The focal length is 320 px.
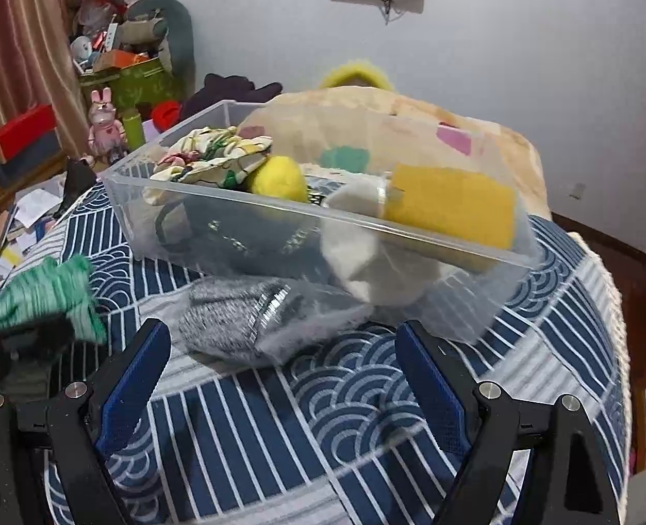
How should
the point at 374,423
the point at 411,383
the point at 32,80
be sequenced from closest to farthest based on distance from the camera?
1. the point at 411,383
2. the point at 374,423
3. the point at 32,80

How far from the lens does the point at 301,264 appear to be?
16.6 centimetres

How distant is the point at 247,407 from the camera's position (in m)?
0.145

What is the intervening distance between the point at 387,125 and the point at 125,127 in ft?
3.002

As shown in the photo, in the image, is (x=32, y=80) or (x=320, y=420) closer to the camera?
(x=320, y=420)

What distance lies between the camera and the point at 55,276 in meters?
0.127

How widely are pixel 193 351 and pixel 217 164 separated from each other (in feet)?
0.366

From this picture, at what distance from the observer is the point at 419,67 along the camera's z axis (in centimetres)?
118.5

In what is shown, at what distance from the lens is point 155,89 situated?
4.114ft

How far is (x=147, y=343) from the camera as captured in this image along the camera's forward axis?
3.47 inches

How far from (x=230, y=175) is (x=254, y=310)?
94 mm

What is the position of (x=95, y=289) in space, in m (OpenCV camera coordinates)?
(-0.168, 0.023, 0.194)

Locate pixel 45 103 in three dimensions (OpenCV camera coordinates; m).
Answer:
(-1.409, -0.812, 1.018)

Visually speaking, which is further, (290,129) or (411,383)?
(290,129)

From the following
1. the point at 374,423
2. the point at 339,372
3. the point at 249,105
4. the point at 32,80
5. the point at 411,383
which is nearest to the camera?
the point at 411,383

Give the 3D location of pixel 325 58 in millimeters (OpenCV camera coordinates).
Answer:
(37, -944, 1267)

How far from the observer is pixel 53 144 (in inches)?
28.98

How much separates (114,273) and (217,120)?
0.167 m

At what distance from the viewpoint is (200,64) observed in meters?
1.401

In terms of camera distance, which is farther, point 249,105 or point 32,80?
point 32,80

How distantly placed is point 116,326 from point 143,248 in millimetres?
64

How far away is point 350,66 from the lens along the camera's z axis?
4.108 feet

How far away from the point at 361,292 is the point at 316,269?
0.026 metres
